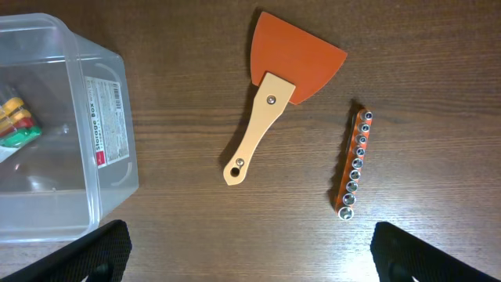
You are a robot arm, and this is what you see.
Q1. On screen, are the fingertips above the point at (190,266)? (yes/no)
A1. Yes.

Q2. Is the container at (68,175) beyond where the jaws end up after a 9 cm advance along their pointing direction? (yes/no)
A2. yes

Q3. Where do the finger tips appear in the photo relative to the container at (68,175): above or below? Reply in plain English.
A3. In the photo, the finger tips are below the container at (68,175).

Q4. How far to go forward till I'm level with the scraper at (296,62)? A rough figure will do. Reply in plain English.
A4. 20 cm more.

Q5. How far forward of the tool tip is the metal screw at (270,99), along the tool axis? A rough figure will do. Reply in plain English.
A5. Estimated 20 cm.

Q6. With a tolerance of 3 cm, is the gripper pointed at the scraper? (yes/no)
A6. no

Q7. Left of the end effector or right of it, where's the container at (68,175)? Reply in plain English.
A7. From what I can see, left.

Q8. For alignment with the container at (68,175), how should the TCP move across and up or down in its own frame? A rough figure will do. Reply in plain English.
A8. It's 23 cm to the left and 10 cm down in the gripper's frame.

